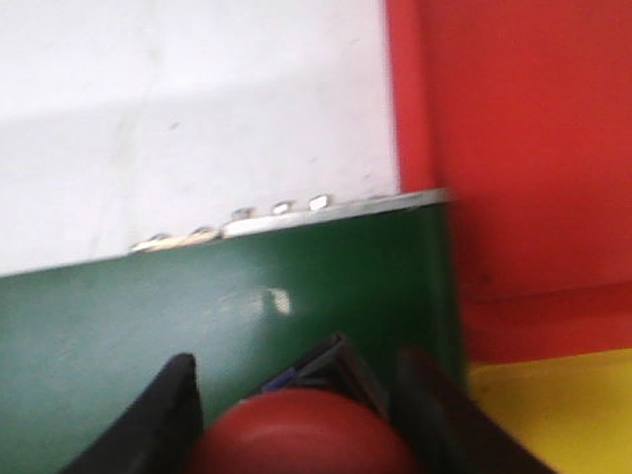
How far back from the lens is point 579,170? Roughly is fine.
29 centimetres
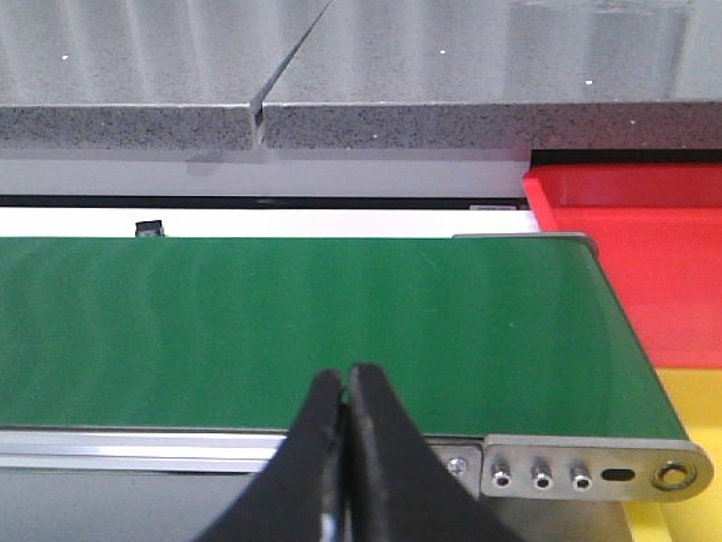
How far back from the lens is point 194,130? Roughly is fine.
52 centimetres
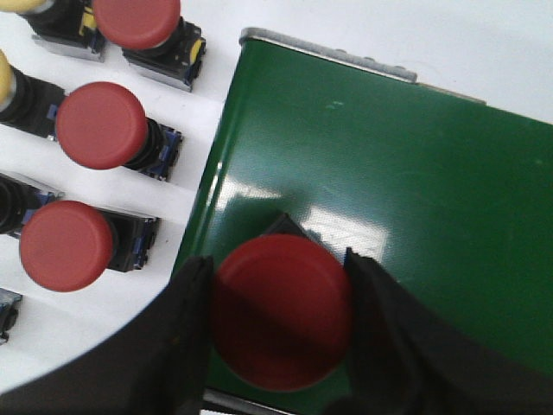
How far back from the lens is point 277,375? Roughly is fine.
11 centimetres
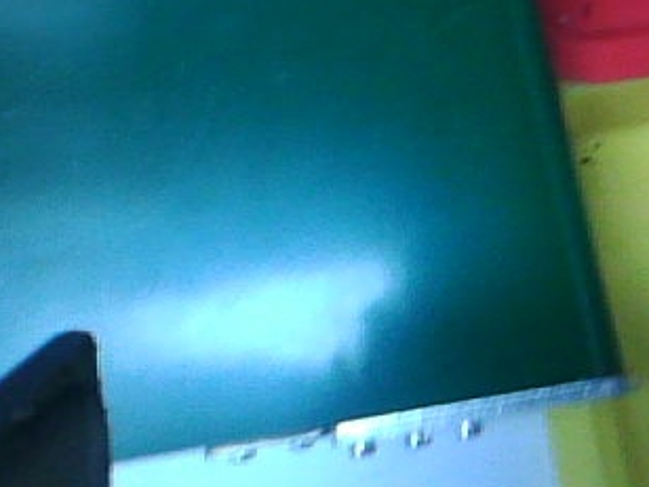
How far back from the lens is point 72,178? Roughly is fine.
29 centimetres
